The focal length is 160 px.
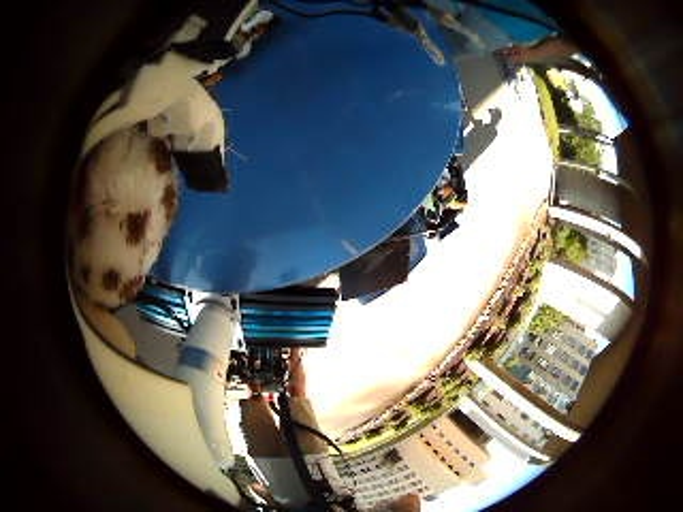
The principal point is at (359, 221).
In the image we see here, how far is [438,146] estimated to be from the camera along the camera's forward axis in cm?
32.6

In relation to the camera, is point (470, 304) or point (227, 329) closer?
point (227, 329)

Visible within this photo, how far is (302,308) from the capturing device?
341 millimetres

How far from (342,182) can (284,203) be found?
102mm

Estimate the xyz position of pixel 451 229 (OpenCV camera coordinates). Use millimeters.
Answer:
(909, -68, 1384)

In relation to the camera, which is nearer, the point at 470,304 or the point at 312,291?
the point at 312,291

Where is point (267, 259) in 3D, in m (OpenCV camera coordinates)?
(-0.151, 0.039, 0.254)

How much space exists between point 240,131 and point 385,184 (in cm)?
26.8

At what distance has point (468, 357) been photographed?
9.750ft

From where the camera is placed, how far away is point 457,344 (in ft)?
9.34

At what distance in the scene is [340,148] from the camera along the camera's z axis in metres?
0.25

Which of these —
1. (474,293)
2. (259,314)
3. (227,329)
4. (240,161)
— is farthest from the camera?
(474,293)

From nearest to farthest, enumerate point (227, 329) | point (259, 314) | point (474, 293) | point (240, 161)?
1. point (240, 161)
2. point (227, 329)
3. point (259, 314)
4. point (474, 293)

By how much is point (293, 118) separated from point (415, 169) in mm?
255

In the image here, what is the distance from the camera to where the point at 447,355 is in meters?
2.79

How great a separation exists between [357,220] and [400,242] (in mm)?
447

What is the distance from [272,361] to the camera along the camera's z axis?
1.324 feet

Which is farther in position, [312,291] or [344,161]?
[312,291]

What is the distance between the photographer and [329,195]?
265mm

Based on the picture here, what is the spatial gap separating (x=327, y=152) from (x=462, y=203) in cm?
116.8

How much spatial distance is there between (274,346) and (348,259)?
31.7cm

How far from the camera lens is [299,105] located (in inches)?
7.94

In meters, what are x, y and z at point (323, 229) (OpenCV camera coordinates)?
(-0.057, -0.012, 0.278)
